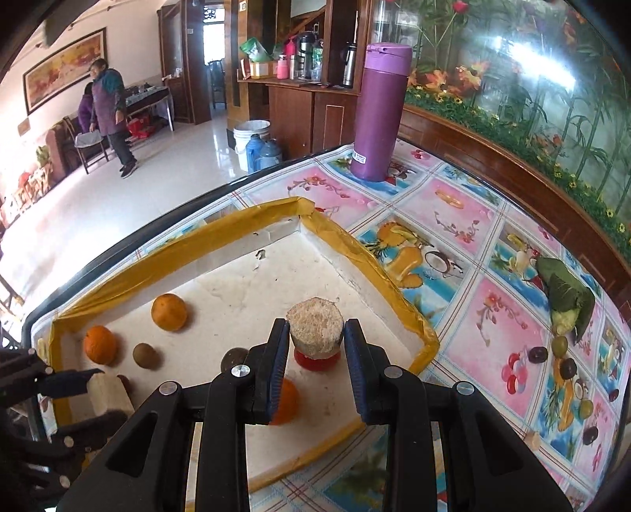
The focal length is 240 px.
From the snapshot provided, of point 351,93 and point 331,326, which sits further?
point 351,93

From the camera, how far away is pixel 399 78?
0.235m

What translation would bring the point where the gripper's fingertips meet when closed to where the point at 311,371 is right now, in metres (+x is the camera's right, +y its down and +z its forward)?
(-0.002, 0.045, 0.041)

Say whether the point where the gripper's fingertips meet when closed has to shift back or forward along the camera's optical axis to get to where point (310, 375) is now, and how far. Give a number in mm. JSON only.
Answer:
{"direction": "forward", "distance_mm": 39}

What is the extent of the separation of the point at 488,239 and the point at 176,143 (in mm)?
3246

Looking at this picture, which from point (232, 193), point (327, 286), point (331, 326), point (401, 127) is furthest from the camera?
point (401, 127)

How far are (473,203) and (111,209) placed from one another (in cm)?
240.4

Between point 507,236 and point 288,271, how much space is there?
336 mm

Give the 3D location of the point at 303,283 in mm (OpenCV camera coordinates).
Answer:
(-9, 19, 219)

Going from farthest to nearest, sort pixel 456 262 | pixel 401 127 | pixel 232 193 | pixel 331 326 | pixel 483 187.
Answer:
pixel 401 127 → pixel 483 187 → pixel 232 193 → pixel 456 262 → pixel 331 326

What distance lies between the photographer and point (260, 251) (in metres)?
0.239

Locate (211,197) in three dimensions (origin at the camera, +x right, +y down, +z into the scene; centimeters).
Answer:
(-13.9, -9.0, 30.1)

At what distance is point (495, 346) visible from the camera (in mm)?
182

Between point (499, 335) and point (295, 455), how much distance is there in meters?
0.222

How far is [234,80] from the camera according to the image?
156.8 cm

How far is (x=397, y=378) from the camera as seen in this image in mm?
72

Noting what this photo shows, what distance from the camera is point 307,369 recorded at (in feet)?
0.554

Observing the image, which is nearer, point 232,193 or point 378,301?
point 378,301

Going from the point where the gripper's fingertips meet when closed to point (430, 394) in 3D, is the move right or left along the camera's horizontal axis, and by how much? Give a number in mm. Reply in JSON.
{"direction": "right", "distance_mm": 39}

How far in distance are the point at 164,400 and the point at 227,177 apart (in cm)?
197.6

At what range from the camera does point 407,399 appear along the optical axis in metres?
0.062

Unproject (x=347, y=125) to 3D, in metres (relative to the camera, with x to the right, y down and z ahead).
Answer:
(0.195, -0.798, 1.235)

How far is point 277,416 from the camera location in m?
0.127

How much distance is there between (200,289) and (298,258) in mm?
99

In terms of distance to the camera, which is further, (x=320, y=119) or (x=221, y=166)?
(x=221, y=166)

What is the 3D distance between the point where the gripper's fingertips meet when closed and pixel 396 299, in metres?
0.079

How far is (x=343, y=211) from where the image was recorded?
11.82 inches
